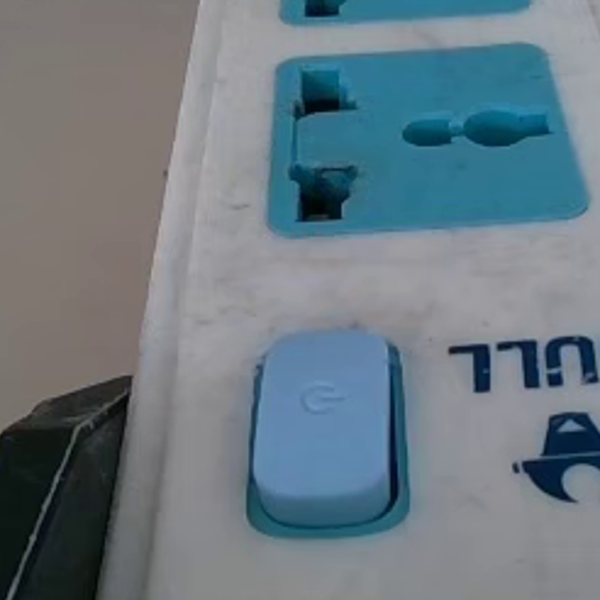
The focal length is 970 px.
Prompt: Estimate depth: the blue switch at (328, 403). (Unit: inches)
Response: 3.0

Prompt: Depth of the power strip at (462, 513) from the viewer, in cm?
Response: 7.4

